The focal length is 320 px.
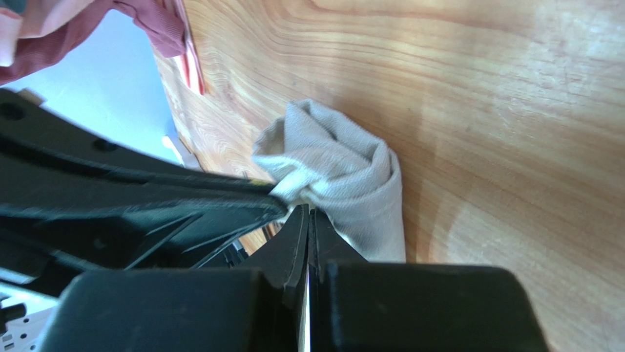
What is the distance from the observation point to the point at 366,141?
0.130 m

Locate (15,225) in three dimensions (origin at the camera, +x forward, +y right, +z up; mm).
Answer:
(116, -109, -19)

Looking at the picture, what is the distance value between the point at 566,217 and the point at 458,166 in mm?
33

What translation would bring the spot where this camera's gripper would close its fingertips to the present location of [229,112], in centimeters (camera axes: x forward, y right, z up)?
(16.2, -7.8, 7.9)

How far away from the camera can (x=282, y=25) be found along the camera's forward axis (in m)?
0.172

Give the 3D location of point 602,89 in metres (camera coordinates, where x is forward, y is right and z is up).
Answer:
(0.069, 0.065, 0.019)

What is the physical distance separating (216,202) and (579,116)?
121 millimetres

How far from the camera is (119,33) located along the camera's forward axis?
587 millimetres

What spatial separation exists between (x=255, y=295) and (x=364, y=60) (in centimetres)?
11.4

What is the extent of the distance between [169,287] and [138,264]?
0.135 meters

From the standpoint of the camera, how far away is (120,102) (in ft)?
2.119

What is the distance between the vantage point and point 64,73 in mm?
577

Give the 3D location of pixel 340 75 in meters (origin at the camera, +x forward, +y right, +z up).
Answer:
(0.145, 0.015, 0.046)

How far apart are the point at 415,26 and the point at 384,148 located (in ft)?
0.145

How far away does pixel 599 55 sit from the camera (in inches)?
2.66

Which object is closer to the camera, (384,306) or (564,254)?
(384,306)

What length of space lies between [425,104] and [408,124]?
0.039ft

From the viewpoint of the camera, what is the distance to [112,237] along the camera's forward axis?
14.2 centimetres

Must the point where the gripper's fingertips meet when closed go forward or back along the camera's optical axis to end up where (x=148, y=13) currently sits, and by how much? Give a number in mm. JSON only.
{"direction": "forward", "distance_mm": 169}

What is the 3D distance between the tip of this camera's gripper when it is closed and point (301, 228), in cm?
3.9

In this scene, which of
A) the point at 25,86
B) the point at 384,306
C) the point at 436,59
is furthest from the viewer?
the point at 25,86

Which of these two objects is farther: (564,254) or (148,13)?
(148,13)

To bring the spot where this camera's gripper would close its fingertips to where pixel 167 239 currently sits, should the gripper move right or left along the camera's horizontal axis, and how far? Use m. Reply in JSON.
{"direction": "left", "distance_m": 0.063}

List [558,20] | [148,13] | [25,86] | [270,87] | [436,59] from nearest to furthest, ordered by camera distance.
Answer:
[558,20]
[436,59]
[270,87]
[148,13]
[25,86]

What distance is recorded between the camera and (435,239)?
5.12 inches

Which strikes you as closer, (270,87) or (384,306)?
(384,306)

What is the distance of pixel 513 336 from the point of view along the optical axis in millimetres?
30
